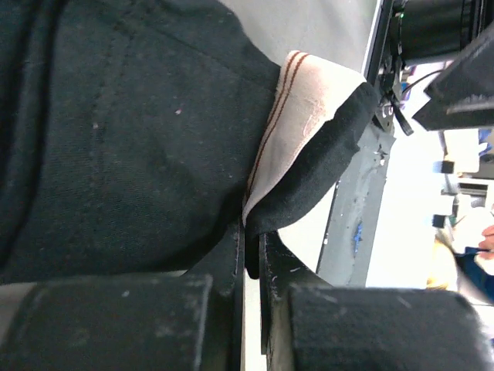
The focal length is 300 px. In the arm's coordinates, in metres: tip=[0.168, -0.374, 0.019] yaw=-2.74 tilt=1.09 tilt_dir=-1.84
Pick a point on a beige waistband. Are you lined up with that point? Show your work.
Beige waistband: pixel (297, 117)
Where the gripper would land if lowered straight down: (252, 224)
Gap right in the image: about 0.004 m
Gap up in the image: about 0.051 m
Image right, in the arm's axes = (cos(yaw), sin(yaw)) = (cos(-2.74), sin(-2.74)) = (-0.920, -0.391)
Image up, in the arm's axes = (-sin(yaw), cos(yaw)) = (0.391, -0.920)
Move = gap right * image right + gap up * image up = 0.004 * (-0.920, -0.391) + 0.051 * (0.391, -0.920) = (0.016, -0.048) m
New position = tip + move = (0.168, -0.374) + (0.016, -0.048) = (0.184, -0.422) m
Length of the move = sqrt(0.016^2 + (-0.048)^2) = 0.051 m
Lined up (within 0.02 m)? 0.051 >= 0.02, so no
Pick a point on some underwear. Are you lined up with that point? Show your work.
Underwear: pixel (139, 139)
Where the gripper would land if lowered straight down: (252, 224)
Gap right in the image: about -0.060 m
Gap up in the image: about 0.040 m
Image right, in the arm's axes = (cos(yaw), sin(yaw)) = (cos(-2.74), sin(-2.74)) = (-0.920, -0.391)
Image up, in the arm's axes = (-sin(yaw), cos(yaw)) = (0.391, -0.920)
Move = gap right * image right + gap up * image up = -0.060 * (-0.920, -0.391) + 0.040 * (0.391, -0.920) = (0.071, -0.013) m
New position = tip + move = (0.168, -0.374) + (0.071, -0.013) = (0.239, -0.387) m
Length of the move = sqrt(0.071^2 + (-0.013)^2) = 0.072 m
Lined up (within 0.02 m)? 0.072 >= 0.02, so no
